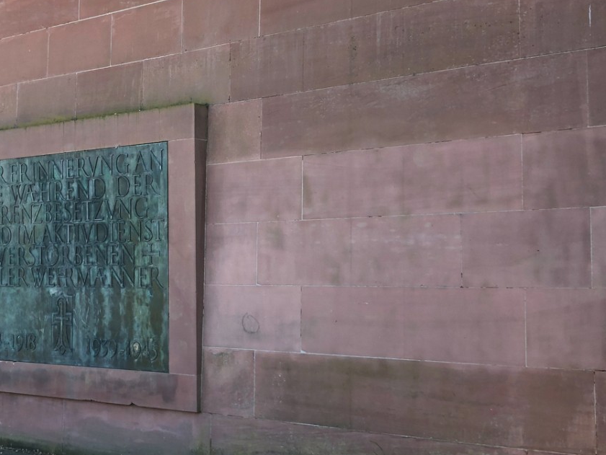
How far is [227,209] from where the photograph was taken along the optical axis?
7185 mm

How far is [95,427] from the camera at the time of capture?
7.69m

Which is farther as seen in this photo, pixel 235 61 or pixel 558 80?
pixel 235 61

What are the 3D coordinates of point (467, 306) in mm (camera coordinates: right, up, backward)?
(1132, -549, -6081)

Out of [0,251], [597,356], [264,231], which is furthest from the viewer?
[0,251]

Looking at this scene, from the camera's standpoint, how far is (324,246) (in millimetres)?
6689

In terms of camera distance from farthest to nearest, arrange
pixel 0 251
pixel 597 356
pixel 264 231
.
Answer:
pixel 0 251 > pixel 264 231 > pixel 597 356

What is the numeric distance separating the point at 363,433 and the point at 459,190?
191cm

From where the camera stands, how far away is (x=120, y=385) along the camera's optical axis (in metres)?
7.48

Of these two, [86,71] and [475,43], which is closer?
[475,43]

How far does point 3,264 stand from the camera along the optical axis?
8.36 meters

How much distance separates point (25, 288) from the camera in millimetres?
8183

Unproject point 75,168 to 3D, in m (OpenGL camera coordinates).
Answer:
(-2.14, 0.56, -7.91)

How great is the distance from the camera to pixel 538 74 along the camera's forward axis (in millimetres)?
5931

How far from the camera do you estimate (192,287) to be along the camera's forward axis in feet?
23.5

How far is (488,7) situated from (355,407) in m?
3.04

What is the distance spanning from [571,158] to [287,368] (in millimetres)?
2634

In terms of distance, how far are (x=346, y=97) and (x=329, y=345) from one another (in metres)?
1.92

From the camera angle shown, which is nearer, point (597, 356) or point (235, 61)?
point (597, 356)

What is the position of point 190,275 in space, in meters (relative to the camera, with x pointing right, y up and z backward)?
(-0.95, -0.40, -7.17)

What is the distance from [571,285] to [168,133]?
353cm

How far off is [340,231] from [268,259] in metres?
0.68

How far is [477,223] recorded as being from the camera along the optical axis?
20.0 ft
